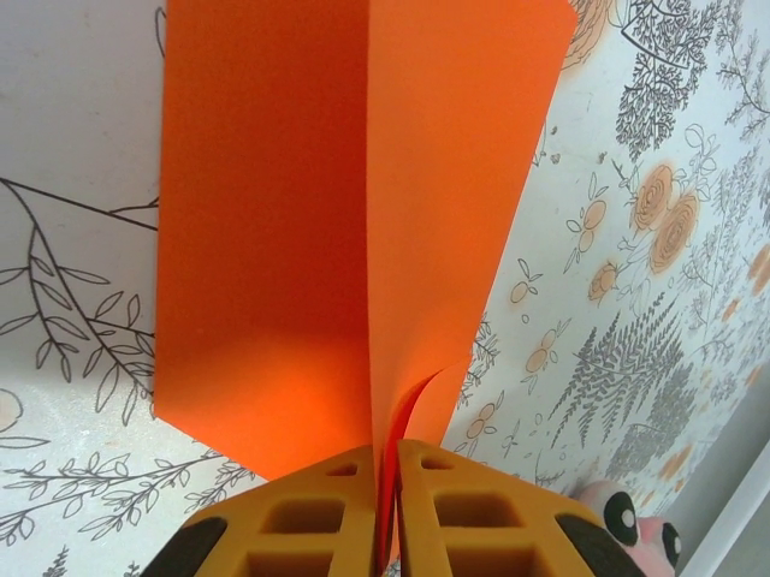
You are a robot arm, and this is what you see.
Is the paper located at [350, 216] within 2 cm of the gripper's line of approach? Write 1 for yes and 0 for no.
0

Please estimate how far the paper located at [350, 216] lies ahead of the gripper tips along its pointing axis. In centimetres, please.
1.6 cm

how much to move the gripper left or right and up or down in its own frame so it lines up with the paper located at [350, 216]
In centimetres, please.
left: 0.8 cm / up: 4.6 cm

